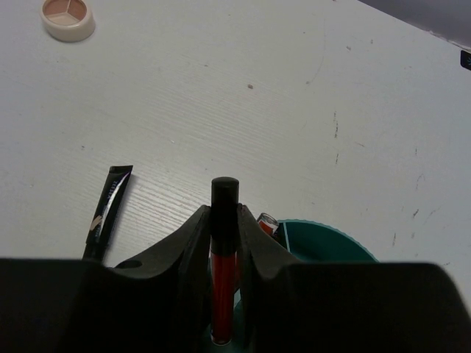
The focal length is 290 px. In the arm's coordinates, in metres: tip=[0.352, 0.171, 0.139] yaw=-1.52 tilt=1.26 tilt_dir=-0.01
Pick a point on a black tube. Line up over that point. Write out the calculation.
Black tube: at (101, 226)
Spot straight below the gripper: (223, 212)
Gap right in the picture ≈ -0.087 m
Gap up in the picture ≈ 0.010 m, ignoring height (the point only appears below the landing spot because of the viewpoint)
Picture right, in the arm's axes = (cos(yaw), sin(yaw)) = (cos(-1.52), sin(-1.52)) = (0.051, -0.999)
Picture up, in the arm's axes = (-sin(yaw), cos(yaw)) = (0.999, 0.051)
Move = gap right × picture right + gap up × picture up = -0.087 × (0.051, -0.999) + 0.010 × (0.999, 0.051) = (0.006, 0.087) m
Goal = tip + move = (0.352, 0.171) + (0.006, 0.087) = (0.358, 0.258) m
Distance to move = √(0.006² + 0.087²) = 0.087 m
Lined up to begin with (within 0.02 m)? 0.087 ≥ 0.02, so no
